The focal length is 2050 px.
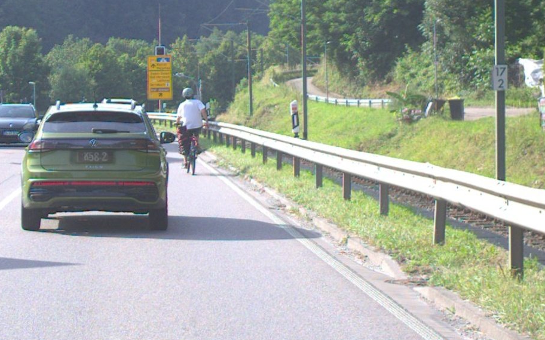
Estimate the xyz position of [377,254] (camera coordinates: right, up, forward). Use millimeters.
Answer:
(1026, -822, 20112)

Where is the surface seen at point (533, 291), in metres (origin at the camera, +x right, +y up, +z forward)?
(1.84, -0.85, 14.61)

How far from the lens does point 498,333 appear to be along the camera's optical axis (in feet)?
44.3

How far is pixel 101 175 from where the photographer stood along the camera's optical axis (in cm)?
2262

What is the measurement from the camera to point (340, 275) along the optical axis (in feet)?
58.2

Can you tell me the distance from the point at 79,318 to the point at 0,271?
3955 millimetres

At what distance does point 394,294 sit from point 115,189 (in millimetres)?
7190

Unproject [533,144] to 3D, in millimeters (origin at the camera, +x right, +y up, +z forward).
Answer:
(7580, 756, 59952)

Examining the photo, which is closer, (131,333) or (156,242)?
(131,333)

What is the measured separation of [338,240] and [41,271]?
4.97 meters

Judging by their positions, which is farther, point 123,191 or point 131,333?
point 123,191

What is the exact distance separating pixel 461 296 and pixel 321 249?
570 cm

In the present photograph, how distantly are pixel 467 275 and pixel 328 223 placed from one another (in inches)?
355

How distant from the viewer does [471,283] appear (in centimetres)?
1566

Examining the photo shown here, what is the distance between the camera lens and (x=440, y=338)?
13.1 meters

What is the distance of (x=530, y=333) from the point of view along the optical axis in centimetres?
1269

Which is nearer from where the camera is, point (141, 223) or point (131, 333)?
point (131, 333)

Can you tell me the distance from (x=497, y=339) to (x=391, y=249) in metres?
6.63

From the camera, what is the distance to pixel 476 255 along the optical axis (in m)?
18.5

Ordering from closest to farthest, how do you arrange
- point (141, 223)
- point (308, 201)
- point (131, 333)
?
point (131, 333) → point (141, 223) → point (308, 201)

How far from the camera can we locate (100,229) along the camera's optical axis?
23.7 m

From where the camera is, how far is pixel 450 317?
14468 millimetres

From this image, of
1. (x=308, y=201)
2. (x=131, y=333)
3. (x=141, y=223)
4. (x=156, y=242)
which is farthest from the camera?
(x=308, y=201)
